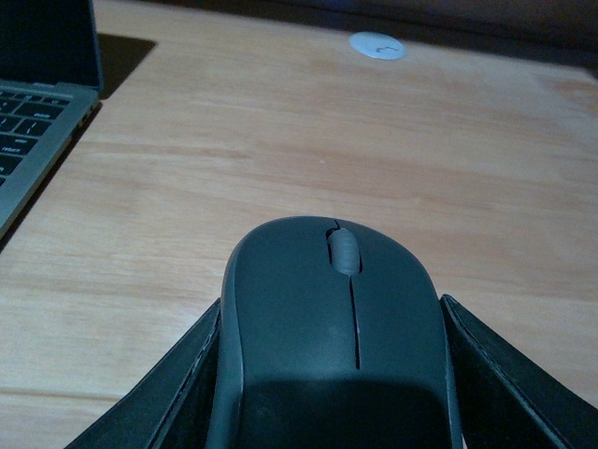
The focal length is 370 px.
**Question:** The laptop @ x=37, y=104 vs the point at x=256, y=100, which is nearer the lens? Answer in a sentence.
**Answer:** Comparing how far the laptop @ x=37, y=104 and the point at x=256, y=100 are from the camera, the nearer is the laptop @ x=37, y=104.

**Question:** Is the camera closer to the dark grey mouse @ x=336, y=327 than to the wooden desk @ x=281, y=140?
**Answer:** Yes.

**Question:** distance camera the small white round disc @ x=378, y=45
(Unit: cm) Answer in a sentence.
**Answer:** From the viewpoint of this photo, the small white round disc @ x=378, y=45 is 48.0 centimetres away.

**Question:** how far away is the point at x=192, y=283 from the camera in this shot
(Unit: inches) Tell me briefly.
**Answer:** The point at x=192, y=283 sits 8.1 inches from the camera.

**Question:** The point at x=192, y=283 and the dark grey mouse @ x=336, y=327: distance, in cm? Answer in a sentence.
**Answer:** The point at x=192, y=283 and the dark grey mouse @ x=336, y=327 are 14.7 centimetres apart.

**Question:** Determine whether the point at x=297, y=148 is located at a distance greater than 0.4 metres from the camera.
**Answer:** No.

